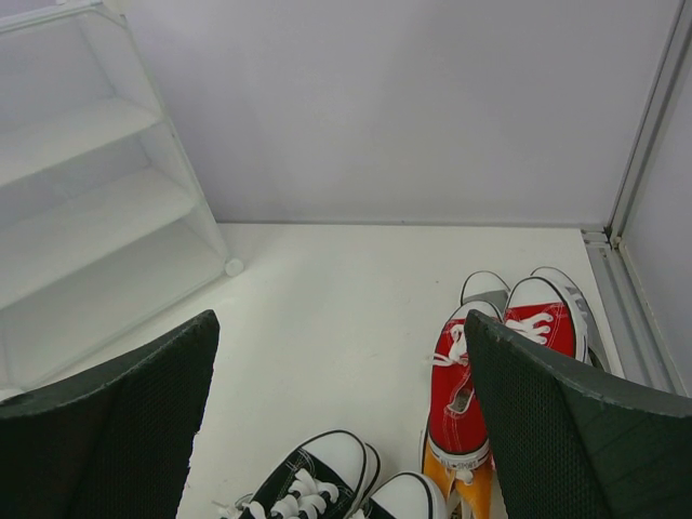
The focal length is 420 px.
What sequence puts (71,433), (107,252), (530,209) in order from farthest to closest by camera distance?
(530,209) → (107,252) → (71,433)

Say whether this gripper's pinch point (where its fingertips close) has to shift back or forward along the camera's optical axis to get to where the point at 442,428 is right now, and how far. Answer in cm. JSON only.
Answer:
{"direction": "forward", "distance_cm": 25.5}

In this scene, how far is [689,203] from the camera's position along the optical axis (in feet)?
1.876

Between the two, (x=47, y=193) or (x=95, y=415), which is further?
(x=47, y=193)

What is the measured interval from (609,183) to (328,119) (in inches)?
20.44

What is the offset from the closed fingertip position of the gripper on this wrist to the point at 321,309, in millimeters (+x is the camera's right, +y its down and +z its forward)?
(-36, 62, 566)

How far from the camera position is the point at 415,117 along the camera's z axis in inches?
29.41

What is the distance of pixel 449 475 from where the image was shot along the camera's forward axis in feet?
1.402

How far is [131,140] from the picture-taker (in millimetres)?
741

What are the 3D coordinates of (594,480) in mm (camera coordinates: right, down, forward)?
(43, 38, 71)

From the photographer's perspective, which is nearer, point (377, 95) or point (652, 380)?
point (652, 380)

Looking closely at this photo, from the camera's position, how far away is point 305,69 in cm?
73.6

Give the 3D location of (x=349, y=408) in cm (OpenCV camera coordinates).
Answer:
(0.8, 19.9, 57.0)

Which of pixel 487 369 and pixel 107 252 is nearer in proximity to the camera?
pixel 487 369

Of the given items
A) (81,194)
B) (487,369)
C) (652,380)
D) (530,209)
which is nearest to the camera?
(487,369)

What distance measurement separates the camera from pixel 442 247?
0.793 metres

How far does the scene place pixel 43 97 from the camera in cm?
63.6

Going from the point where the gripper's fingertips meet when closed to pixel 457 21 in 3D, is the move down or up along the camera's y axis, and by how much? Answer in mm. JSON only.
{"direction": "up", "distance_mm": 387}

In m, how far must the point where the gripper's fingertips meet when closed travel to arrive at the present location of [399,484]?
0.334

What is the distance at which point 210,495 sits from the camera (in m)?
0.507

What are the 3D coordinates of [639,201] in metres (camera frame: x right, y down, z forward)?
(0.510, -0.102, 0.722)

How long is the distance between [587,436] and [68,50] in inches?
30.99

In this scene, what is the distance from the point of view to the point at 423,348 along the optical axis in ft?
2.050

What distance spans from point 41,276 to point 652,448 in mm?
734

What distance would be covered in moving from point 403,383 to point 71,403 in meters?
0.551

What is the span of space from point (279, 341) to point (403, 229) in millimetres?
342
